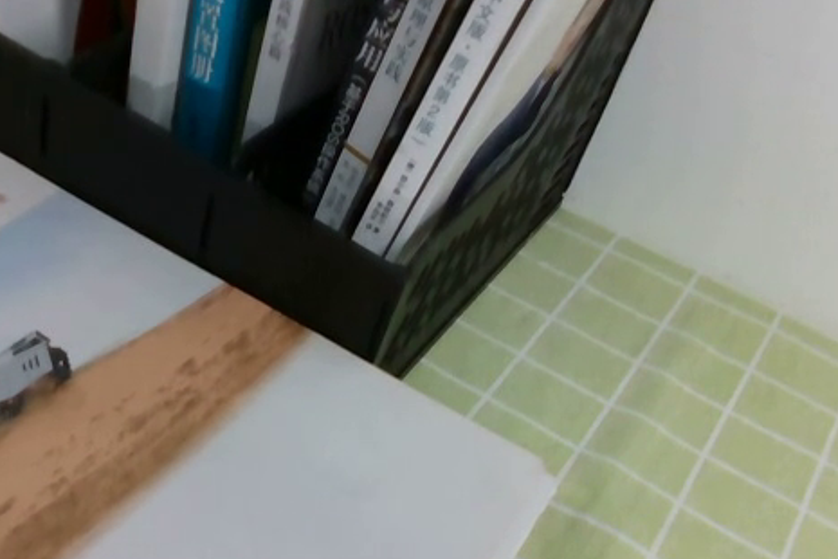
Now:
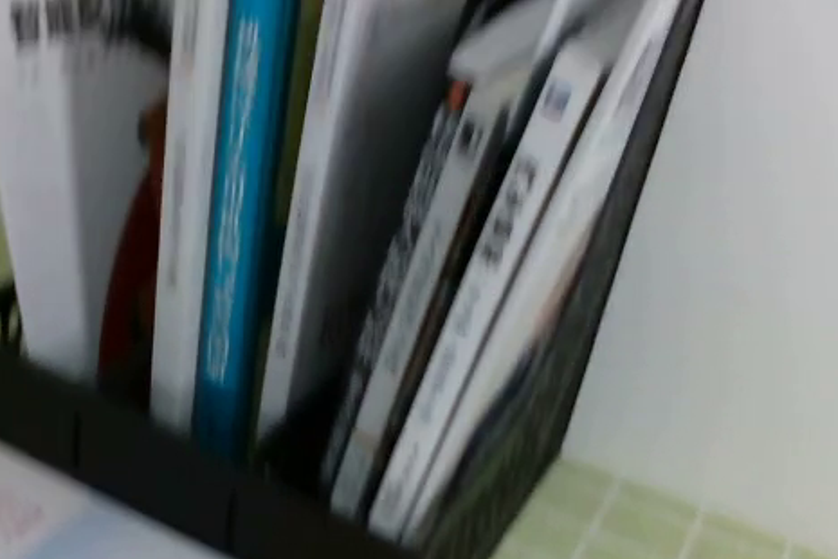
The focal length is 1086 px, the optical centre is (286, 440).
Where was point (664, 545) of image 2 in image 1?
[652, 304]
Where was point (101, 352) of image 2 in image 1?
[77, 33]
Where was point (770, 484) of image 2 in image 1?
[771, 250]
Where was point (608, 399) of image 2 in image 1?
[617, 147]
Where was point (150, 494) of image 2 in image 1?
[121, 190]
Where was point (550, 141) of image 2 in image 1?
out of view
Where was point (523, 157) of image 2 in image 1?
out of view
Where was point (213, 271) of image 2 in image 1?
out of view
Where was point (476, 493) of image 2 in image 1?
[469, 217]
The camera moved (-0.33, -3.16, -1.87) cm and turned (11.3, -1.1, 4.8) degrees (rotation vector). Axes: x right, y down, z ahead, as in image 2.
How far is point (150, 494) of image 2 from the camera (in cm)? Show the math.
Same point in image 1: (121, 190)
Lens distortion: small
Corrected for the turn = (121, 190) rotated by (-11.3, 1.1, -4.8) degrees = (135, 422)
Disparity in y = 422 - 494 = -72 px
Pixels from centre = 422 - 440 = -18 px
Depth = (focal length * move down - pixels from centre * move ahead) / disparity = (1086 * (-3.16) - (-18) * (-1.87)) / (-72) = (-3431.76 - 33.66) / (-72) = -3465.42 / (-72) = 48.1 cm
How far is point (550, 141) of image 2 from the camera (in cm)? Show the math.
Same point in image 1: out of view, so can't triangulate
Estimated depth ≈ 35.0 cm
